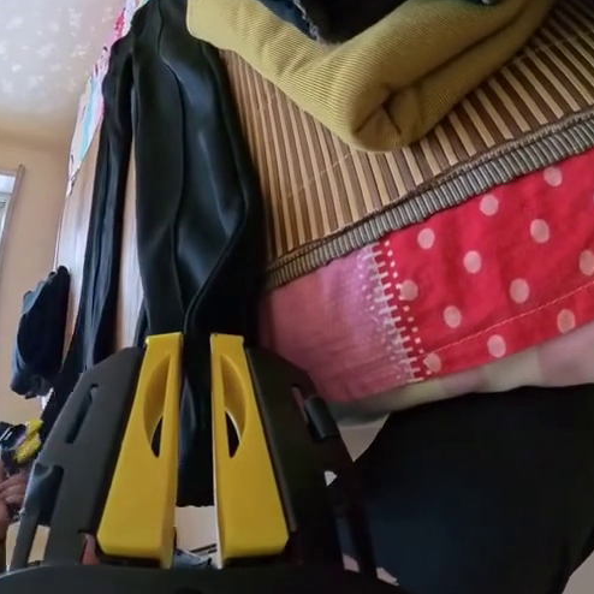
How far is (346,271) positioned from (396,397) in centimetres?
6.6

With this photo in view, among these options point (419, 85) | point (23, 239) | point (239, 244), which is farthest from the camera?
point (23, 239)

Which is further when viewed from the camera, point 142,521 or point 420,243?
point 420,243

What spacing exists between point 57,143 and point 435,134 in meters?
2.480

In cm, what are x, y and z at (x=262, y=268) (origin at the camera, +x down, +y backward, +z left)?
(-1.7, -20.7, 2.0)

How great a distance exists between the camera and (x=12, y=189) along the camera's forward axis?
60.14 inches

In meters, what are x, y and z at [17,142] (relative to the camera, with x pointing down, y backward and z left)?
(-1.121, -1.593, 1.712)

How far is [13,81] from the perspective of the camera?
1234 millimetres

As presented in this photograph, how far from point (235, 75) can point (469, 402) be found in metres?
0.332

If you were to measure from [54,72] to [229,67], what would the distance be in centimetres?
185.8

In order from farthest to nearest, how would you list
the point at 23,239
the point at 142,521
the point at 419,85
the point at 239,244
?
the point at 23,239 → the point at 239,244 → the point at 419,85 → the point at 142,521

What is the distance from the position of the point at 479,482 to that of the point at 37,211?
2304mm

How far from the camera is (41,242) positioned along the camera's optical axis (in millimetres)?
1608

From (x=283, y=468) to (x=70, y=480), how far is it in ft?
0.157

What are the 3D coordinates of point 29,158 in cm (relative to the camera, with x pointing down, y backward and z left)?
(-99.6, -164.4, 163.4)

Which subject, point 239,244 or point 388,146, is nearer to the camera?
point 388,146

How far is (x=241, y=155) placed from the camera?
0.240m

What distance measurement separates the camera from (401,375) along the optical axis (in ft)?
0.518

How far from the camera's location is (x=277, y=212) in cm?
21.1

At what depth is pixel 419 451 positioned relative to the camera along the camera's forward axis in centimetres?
15.8

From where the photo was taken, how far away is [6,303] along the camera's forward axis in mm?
1381

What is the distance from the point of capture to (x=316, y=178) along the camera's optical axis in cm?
19.2
